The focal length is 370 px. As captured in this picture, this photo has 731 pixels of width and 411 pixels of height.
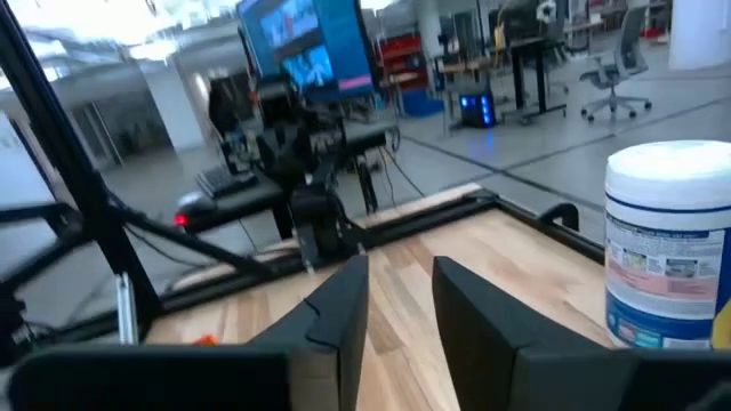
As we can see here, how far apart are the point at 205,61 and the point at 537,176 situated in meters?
4.15

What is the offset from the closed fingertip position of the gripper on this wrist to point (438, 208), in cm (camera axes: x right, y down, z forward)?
(15.4, -1.8, 73.2)

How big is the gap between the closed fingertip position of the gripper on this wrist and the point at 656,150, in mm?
379

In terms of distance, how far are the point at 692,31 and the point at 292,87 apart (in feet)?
19.37

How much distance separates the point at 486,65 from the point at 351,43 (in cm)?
444.6

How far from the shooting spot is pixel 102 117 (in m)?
4.58

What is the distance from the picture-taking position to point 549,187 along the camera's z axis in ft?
9.53

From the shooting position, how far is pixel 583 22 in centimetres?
484.8

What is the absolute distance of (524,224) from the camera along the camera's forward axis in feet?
2.36

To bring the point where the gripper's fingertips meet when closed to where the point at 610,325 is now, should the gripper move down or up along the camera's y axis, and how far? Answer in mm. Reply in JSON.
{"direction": "down", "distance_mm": 113}

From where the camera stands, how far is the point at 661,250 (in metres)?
0.33

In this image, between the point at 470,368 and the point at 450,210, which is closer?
the point at 470,368

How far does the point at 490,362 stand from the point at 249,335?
59.5 cm

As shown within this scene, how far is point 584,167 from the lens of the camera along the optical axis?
313.3 cm

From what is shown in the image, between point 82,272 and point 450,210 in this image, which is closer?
point 450,210

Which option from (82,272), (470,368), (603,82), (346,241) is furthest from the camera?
(603,82)

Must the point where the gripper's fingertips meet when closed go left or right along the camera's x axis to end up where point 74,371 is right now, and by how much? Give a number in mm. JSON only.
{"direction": "left", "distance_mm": 38}

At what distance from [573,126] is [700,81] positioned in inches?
74.56

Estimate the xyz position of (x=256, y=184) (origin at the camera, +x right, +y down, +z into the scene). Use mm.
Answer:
(-352, -76, 1195)

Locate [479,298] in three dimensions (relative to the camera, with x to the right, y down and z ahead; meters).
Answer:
(0.023, 0.019, 0.076)

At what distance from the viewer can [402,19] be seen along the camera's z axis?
16.164ft

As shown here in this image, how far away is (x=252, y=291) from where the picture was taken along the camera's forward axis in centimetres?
72.2

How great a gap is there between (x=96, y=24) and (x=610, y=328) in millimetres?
5678

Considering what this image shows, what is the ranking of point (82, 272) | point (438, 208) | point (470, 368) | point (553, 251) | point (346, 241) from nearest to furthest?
point (470, 368) < point (553, 251) < point (346, 241) < point (438, 208) < point (82, 272)

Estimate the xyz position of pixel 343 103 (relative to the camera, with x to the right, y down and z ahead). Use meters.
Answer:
(-0.069, -0.326, 1.153)

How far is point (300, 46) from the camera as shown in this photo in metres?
1.19

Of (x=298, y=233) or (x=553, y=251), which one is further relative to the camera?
(x=298, y=233)
